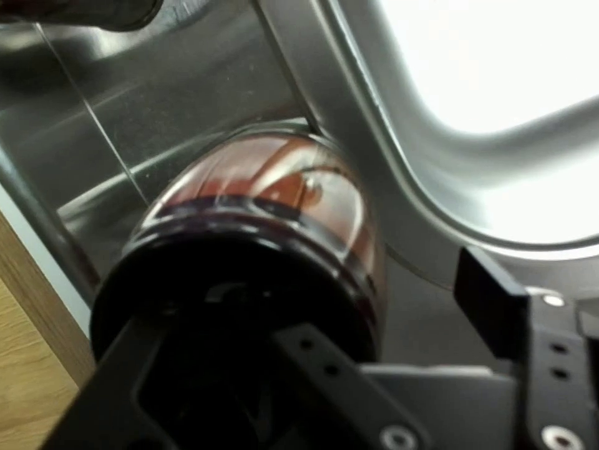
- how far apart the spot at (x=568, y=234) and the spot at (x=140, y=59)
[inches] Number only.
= 8.8
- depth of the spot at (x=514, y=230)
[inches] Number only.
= 9.6
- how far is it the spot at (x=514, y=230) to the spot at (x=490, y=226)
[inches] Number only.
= 0.5
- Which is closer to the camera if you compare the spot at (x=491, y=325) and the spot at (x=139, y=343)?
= spot at (x=139, y=343)
